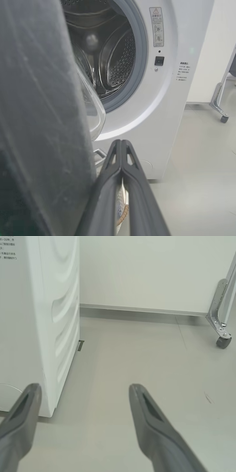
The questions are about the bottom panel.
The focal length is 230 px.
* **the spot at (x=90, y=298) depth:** 109 cm.
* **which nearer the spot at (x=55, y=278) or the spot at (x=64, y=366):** The spot at (x=55, y=278).
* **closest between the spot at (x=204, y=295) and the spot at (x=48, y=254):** The spot at (x=48, y=254).
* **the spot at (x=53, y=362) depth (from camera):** 56 cm.
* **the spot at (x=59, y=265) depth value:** 56 cm.
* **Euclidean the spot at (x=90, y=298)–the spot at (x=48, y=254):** 64 cm.
